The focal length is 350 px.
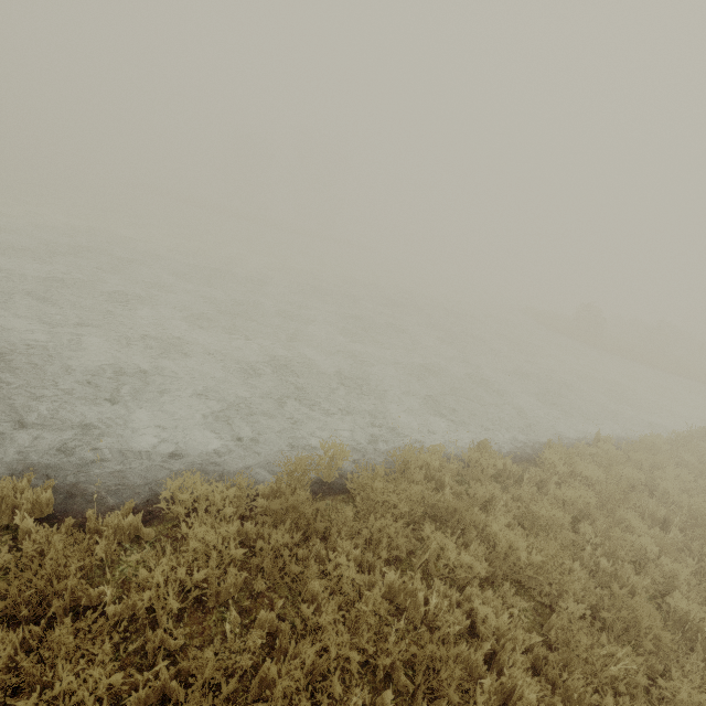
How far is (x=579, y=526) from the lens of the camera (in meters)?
5.48

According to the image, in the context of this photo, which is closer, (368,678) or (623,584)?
(368,678)

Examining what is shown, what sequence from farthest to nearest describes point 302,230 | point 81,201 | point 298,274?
point 302,230 → point 81,201 → point 298,274

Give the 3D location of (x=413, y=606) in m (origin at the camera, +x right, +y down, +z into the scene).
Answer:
(0.64, 2.70, 3.77)

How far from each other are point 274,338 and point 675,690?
389 inches

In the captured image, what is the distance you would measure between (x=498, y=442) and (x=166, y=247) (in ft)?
61.5

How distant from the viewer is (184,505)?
3.84 m

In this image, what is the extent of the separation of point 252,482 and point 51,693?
2440 millimetres

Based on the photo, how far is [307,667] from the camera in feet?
8.87

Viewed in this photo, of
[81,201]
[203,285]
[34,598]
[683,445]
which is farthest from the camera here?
[81,201]

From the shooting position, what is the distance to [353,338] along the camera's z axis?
12844mm

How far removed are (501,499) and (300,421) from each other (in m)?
3.77

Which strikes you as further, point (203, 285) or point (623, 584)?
point (203, 285)

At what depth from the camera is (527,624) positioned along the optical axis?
4.03 meters

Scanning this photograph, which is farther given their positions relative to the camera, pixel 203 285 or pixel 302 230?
pixel 302 230

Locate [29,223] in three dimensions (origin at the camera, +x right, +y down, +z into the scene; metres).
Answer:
(-14.49, -5.80, 15.80)

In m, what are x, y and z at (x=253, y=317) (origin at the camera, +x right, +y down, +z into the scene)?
(-3.40, -1.22, 12.02)

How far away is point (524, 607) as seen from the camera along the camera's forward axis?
4.23m

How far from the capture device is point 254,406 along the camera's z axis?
6965mm

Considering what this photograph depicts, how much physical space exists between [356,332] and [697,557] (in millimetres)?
10414

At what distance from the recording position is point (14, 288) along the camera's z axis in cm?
895

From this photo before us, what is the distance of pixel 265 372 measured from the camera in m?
8.46
